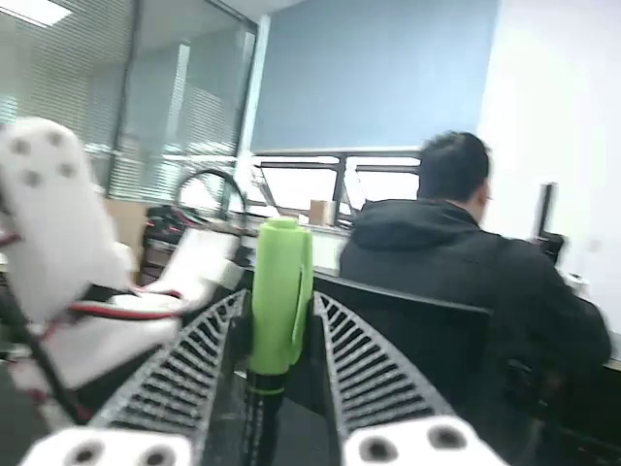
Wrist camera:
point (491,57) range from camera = 2182 mm
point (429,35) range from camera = 2455 mm
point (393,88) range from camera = 2588 mm
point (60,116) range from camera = 2796 mm
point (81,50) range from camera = 2837 mm
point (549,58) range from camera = 1987 mm
